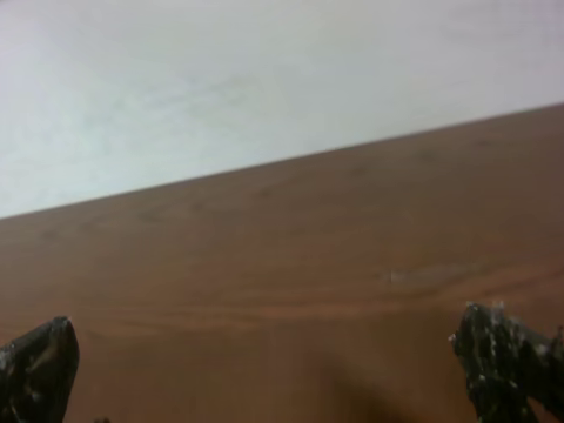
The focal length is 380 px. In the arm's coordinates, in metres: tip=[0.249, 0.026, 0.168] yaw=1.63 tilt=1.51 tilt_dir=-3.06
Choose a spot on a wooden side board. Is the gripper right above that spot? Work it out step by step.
Wooden side board: at (263, 287)
Spot straight below the gripper: below the image
Gap right in the image ≈ -0.043 m
Gap up in the image ≈ 0.228 m
Image right, in the arm's axes = (cos(yaw), sin(yaw)) = (cos(1.63), sin(1.63)) = (-0.059, 0.998)
Image up, in the arm's axes = (-sin(yaw), cos(yaw)) = (-0.998, -0.059)
Move = gap right × image right + gap up × image up = -0.043 × (-0.059, 0.998) + 0.228 × (-0.998, -0.059) = (-0.225, -0.056) m
Target = tip + move = (0.249, 0.026) + (-0.225, -0.056) = (0.024, -0.030) m
Distance to move = √((-0.225)² + (-0.056)²) = 0.232 m
Lined up (within 0.02 m)? 0.232 ≥ 0.02, so no
